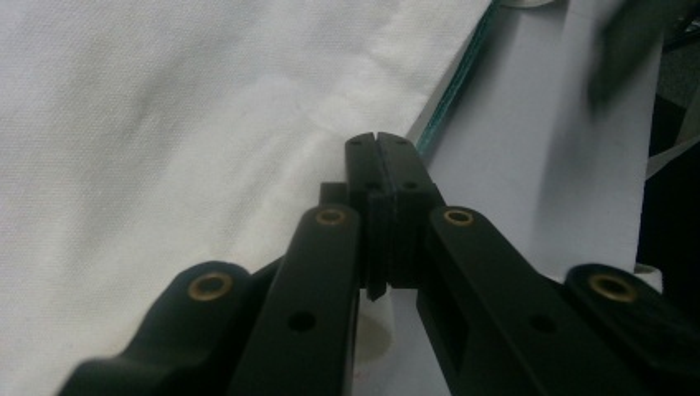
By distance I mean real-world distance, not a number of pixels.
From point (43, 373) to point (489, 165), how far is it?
0.16 meters

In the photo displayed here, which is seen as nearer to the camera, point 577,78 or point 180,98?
point 180,98

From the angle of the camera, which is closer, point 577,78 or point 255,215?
point 255,215

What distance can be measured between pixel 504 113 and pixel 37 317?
0.594ft

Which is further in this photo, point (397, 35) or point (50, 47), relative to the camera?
point (397, 35)

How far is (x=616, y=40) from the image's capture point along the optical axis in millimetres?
173

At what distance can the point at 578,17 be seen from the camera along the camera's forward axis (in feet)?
0.58

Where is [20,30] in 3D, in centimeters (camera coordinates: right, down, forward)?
(-9.0, -4.6, 9.8)

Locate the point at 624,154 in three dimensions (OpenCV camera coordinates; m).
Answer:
(0.119, -0.019, 0.153)

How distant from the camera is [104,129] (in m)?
0.11

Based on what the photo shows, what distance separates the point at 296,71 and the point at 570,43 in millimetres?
135

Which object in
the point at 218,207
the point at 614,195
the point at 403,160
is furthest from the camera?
the point at 614,195

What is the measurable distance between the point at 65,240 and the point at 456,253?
109mm

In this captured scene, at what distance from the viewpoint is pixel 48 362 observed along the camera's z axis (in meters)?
0.10

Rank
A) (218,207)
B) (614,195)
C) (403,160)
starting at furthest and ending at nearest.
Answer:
(614,195), (218,207), (403,160)

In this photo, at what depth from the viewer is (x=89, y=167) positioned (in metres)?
0.10

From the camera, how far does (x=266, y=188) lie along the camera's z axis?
120 millimetres

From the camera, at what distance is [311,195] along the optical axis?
0.11 metres

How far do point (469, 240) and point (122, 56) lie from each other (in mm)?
111

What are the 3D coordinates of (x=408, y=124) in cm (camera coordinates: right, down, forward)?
(2.3, -2.7, 13.4)

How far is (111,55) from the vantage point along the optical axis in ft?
0.35

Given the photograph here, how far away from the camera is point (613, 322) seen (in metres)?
0.05
